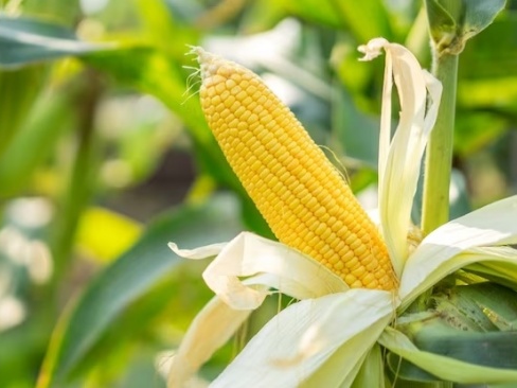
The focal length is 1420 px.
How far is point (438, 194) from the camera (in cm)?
89.2
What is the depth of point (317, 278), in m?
0.877
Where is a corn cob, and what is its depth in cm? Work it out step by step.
Pixel: (290, 175)
Endpoints: (193, 50), (388, 289)
Apparent span = sqrt((388 - 193)^2 + (289 - 50)^2) = 308 px
Actual span: about 19.2 cm
Distance = focal length * actual span / apparent span = 1420 * 19.2 / 308 = 88.5 cm
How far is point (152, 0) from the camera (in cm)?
155.7
